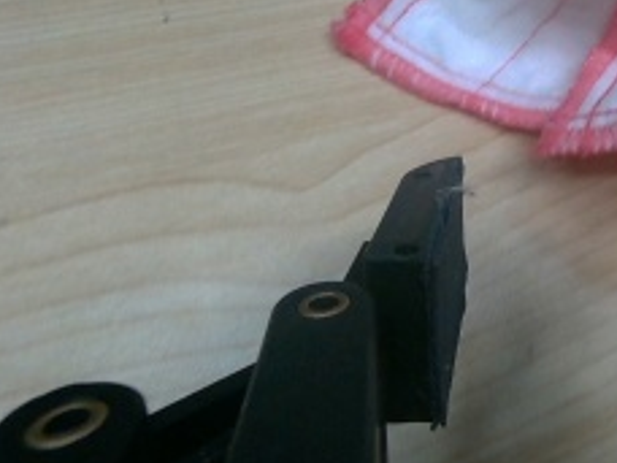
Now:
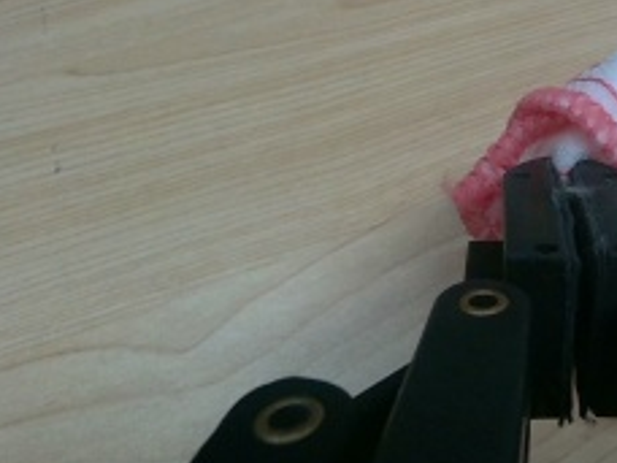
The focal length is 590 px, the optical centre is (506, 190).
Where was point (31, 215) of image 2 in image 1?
[143, 57]
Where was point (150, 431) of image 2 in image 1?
[274, 257]
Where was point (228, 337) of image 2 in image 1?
[347, 180]
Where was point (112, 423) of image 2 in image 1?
[236, 247]
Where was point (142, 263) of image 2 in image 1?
[256, 109]
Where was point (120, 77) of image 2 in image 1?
out of view
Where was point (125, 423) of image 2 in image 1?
[249, 248]
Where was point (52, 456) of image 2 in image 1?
[179, 270]
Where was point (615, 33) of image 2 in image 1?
out of view
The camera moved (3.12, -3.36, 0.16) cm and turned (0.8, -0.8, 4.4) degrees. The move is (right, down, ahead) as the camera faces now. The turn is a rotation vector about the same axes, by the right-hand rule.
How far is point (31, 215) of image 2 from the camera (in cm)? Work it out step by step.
Match in image 1: (143, 57)
Lens distortion: too large to triangulate
Estimated depth ≈ 16.2 cm
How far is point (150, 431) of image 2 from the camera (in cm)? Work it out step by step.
Match in image 1: (274, 257)
Lens distortion: small
Without the rotation = (274, 257) rotated by (-0.8, 0.8, -4.4) degrees = (289, 282)
Disparity in y = 282 - 431 = -149 px
Pixels from centre = 282 - 190 = 92 px
Depth = (focal length * move down - pixels from centre * move ahead) / disparity = (590 * (-3.36) - 92 * 0.16) / (-149) = (-1982.4 - 14.72) / (-149) = -1997.12 / (-149) = 13.4 cm
